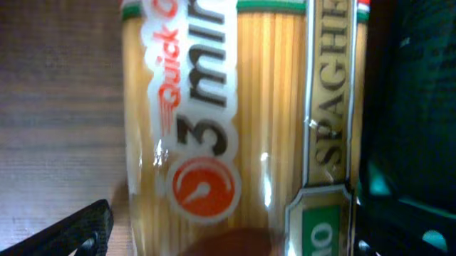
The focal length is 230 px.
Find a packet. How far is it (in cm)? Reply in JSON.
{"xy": [244, 82], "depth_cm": 6.1}
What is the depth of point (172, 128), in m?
0.062
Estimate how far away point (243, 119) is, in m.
0.062
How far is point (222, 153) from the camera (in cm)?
6.2
